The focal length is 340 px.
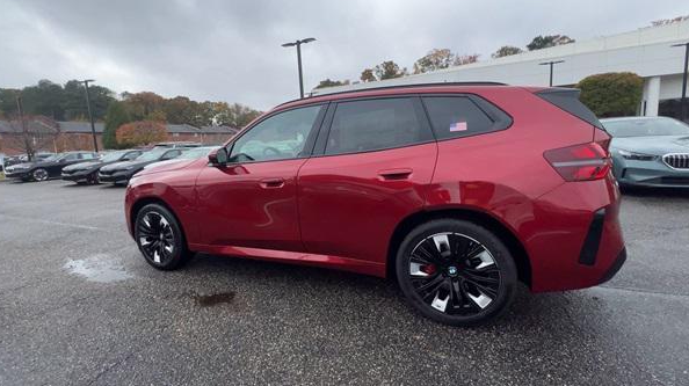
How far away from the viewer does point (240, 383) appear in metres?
1.95

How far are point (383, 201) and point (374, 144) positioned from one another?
446 millimetres

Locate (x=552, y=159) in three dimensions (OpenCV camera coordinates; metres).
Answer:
(1.26, -0.20, 2.11)

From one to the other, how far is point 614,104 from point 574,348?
32732 millimetres

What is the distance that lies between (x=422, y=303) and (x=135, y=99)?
295 ft

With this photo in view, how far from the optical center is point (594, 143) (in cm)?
216

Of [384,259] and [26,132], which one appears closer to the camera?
[384,259]

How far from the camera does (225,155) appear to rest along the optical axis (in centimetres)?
308

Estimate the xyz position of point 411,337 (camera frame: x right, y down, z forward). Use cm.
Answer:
(44, 97, 233)

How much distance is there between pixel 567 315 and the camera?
2.53 m

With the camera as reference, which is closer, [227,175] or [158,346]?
[158,346]

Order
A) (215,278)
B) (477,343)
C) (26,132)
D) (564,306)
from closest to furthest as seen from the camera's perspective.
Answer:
1. (477,343)
2. (564,306)
3. (215,278)
4. (26,132)

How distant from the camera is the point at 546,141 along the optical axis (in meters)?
2.15

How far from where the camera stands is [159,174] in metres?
3.54

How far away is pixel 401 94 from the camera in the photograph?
2.60m

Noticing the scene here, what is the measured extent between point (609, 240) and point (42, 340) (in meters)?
3.85

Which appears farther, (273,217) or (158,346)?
(273,217)

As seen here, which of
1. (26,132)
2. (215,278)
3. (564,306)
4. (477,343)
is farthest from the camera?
(26,132)

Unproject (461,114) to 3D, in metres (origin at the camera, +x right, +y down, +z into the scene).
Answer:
(0.80, -0.55, 2.39)

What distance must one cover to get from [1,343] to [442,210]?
3.23 meters

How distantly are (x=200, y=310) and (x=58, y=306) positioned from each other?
1.30 m

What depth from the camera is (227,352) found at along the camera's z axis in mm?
2219

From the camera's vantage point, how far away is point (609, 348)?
7.08 feet
